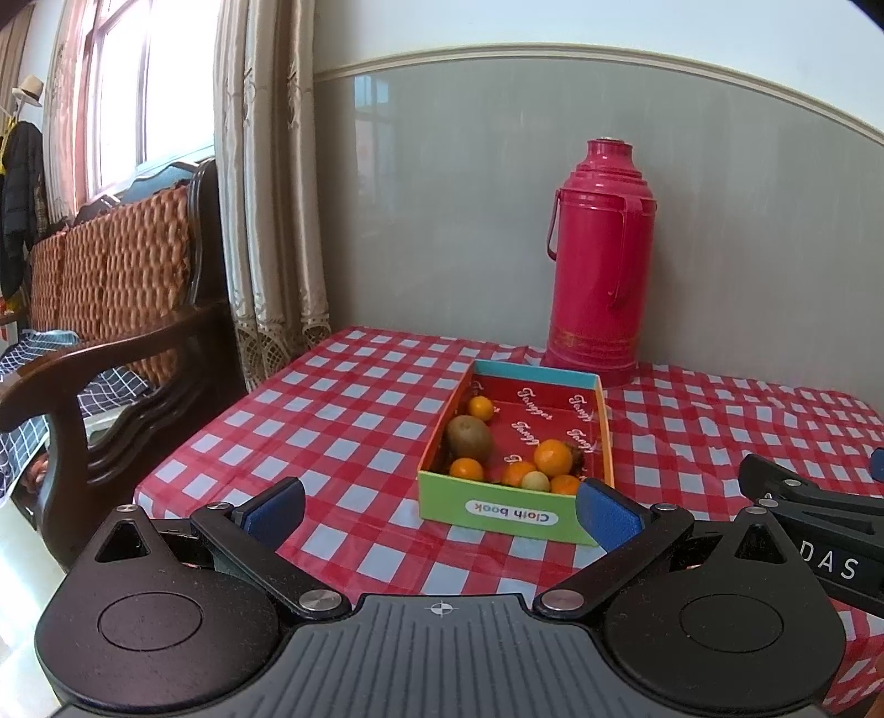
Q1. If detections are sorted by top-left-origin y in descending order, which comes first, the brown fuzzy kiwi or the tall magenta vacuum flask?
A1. the brown fuzzy kiwi

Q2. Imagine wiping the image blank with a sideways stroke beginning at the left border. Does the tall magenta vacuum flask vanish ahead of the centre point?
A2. no

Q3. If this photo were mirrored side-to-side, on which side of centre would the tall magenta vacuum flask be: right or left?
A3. left

